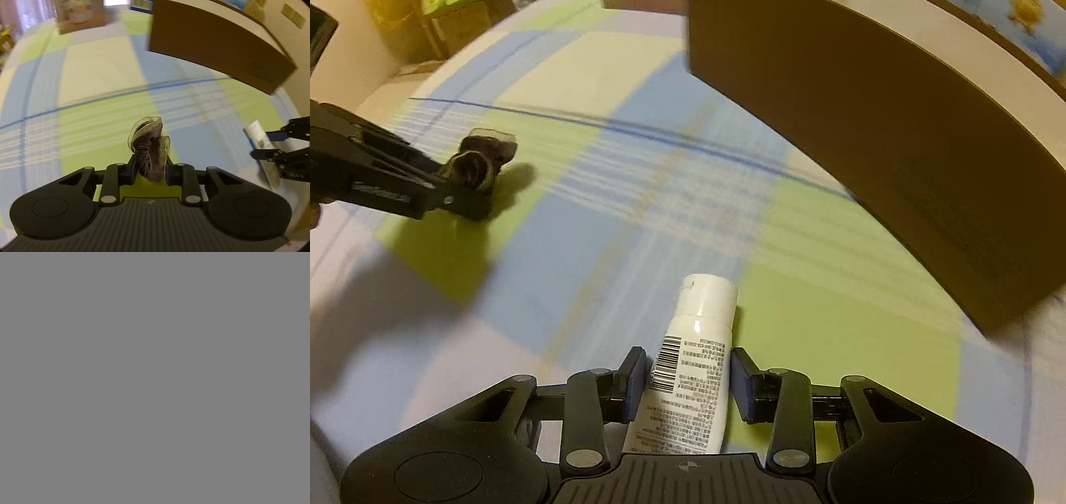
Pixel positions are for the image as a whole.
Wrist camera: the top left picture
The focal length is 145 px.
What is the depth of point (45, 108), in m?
0.18
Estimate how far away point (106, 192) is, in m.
0.07
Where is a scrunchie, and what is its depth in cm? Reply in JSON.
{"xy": [150, 153], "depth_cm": 13.5}
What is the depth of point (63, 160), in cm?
15.5
